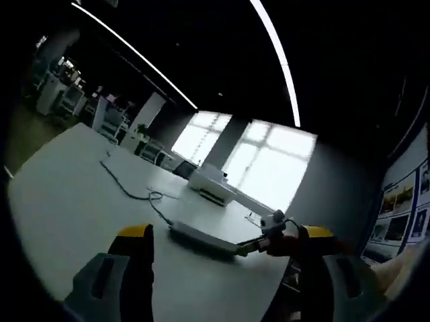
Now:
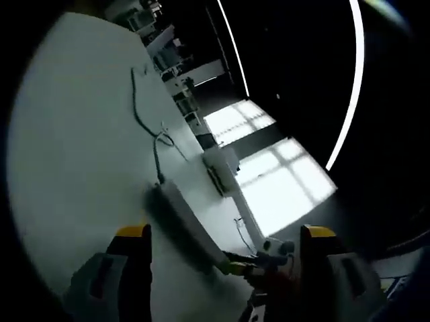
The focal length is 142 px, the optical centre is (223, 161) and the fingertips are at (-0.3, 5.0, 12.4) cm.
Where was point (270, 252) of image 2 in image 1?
[267, 226]
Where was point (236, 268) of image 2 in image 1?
[247, 248]
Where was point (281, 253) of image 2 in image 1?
[277, 222]
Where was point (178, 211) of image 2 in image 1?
[196, 237]
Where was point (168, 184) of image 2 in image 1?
[177, 224]
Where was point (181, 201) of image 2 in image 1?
[193, 231]
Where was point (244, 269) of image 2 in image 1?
[254, 245]
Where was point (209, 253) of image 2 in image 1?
[229, 249]
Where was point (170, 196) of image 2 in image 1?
[184, 231]
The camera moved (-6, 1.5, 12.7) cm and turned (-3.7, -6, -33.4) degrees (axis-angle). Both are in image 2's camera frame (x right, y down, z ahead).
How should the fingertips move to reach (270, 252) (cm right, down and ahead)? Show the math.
Match in image 1: (267, 226)
Lens distortion: too large to triangulate
Depth ≈ 27.0 cm
Right of the camera ≈ 11.0 cm
Down from the camera ≈ 21.5 cm
Offset = (right, down, depth) − fingertips = (11.0, 21.5, 27.0) − (-0.3, 5.0, 12.4) = (11.3, 16.5, 14.6) cm
If I closed now, would that point be between the fingertips? no
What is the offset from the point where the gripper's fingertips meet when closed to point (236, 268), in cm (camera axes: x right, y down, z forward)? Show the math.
Match in image 1: (247, 248)
Lens distortion: too large to triangulate
Depth ≈ 21.7 cm
Right of the camera ≈ 2.6 cm
Down from the camera ≈ 20.9 cm
Offset = (right, down, depth) − fingertips = (2.6, 20.9, 21.7) − (-0.3, 5.0, 12.4) = (2.9, 15.9, 9.3) cm
If I closed now, would that point be between the fingertips? no
